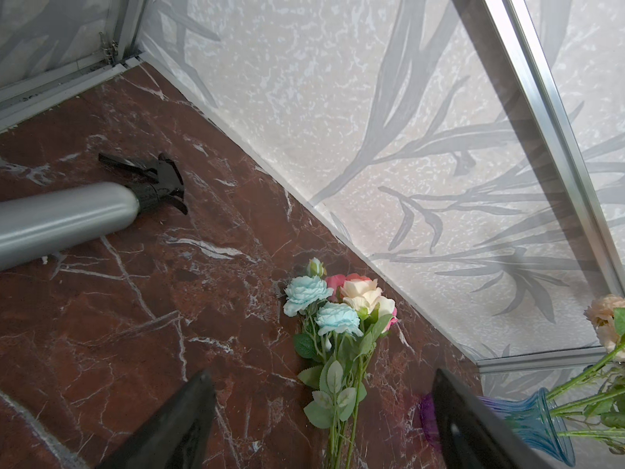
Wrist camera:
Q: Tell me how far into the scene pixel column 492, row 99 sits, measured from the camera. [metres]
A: About 0.370 meters.
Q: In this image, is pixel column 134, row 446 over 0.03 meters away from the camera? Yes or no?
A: yes
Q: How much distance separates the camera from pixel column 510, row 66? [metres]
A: Close to 0.340 meters.
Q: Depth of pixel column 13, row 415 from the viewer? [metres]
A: Maybe 0.208 meters.
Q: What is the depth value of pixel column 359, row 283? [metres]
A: Approximately 0.415 meters.
